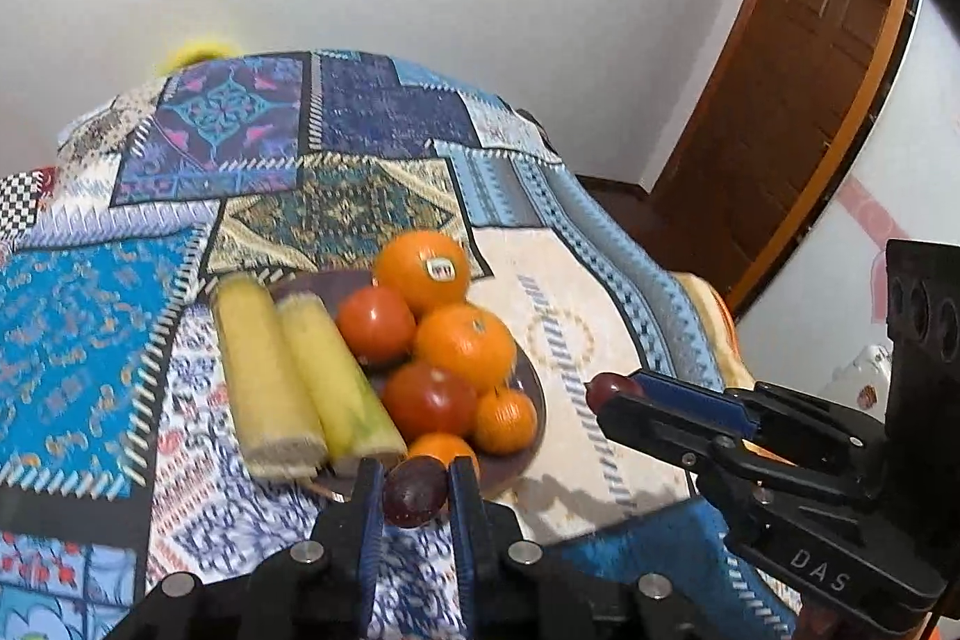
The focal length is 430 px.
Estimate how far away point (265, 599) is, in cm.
6.2
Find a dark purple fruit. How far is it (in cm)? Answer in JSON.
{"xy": [415, 489], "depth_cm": 11.8}
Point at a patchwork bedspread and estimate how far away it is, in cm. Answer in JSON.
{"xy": [60, 439], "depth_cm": 17.5}
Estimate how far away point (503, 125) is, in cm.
51.7
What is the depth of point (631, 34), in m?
1.214
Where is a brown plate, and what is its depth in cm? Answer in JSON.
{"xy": [334, 288], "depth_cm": 29.1}
